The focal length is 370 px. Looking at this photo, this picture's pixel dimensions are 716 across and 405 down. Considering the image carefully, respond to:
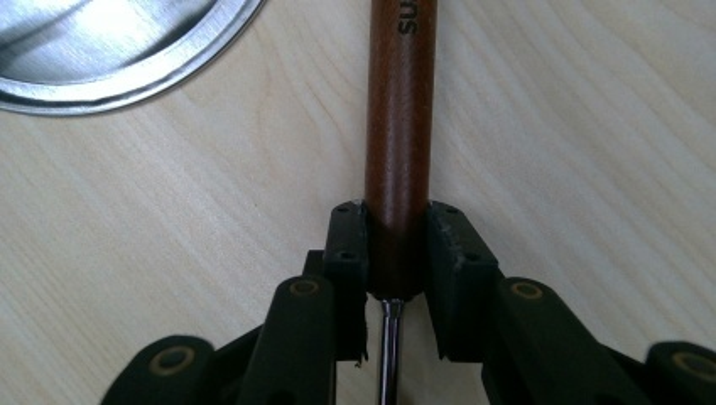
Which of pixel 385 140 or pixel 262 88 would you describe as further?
pixel 262 88

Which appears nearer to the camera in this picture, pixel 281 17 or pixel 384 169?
pixel 384 169

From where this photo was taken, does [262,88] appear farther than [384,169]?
Yes

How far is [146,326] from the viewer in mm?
116

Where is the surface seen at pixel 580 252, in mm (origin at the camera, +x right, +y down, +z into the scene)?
(70, 16, 114)

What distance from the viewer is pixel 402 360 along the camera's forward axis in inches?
4.56

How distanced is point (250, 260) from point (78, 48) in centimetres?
8.4

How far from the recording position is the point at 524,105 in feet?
0.370

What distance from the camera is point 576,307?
4.52 inches

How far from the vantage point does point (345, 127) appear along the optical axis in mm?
114

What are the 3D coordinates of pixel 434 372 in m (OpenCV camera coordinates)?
(0.024, 0.054, 0.116)

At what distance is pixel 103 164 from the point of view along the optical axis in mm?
115

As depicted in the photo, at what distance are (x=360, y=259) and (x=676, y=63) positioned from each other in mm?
118

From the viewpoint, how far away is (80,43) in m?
0.112

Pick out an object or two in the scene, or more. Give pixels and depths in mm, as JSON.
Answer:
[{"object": "brown wooden handle", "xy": [401, 127], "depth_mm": 83}, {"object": "thin metal shank", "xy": [387, 355], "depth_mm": 86}]

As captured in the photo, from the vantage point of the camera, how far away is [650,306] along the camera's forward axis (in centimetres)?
11.5

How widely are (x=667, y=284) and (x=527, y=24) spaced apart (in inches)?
3.63
